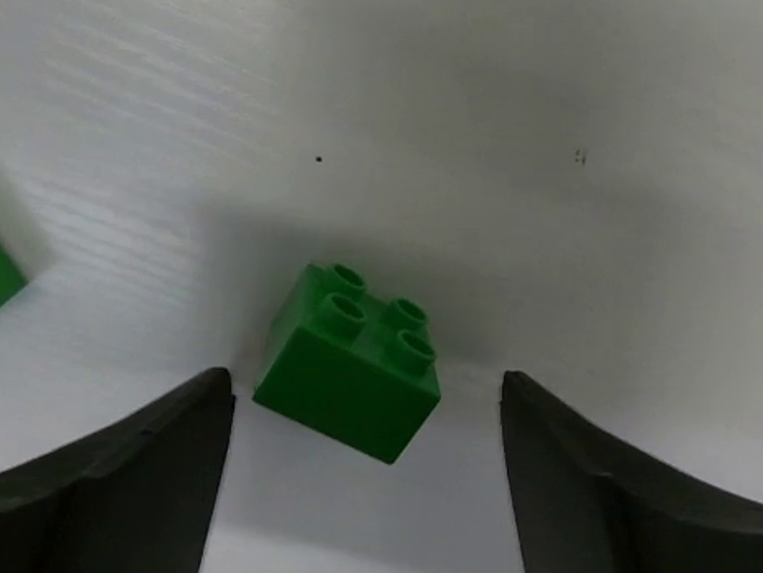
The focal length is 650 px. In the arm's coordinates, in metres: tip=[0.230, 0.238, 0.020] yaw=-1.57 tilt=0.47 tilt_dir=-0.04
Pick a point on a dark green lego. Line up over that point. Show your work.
Dark green lego: pixel (350, 374)
Where the gripper would land: (364, 385)
Gap right in the picture ≈ -0.002 m
Gap up in the picture ≈ 0.015 m
Picture right, in the arm's axes = (cos(yaw), sin(yaw)) = (cos(-1.57), sin(-1.57)) = (0.001, -1.000)
Picture up, in the arm's axes = (-sin(yaw), cos(yaw)) = (1.000, 0.001)
Move = gap right · picture right + gap up · picture up = -0.002 · (0.001, -1.000) + 0.015 · (1.000, 0.001) = (0.015, 0.002) m
New position = tip + move = (0.230, 0.238) + (0.015, 0.002) = (0.245, 0.240) m
Length of the move = √(0.015² + 0.002²) = 0.015 m
Lined up before moving (within 0.02 m)? 0.015 < 0.02, so yes
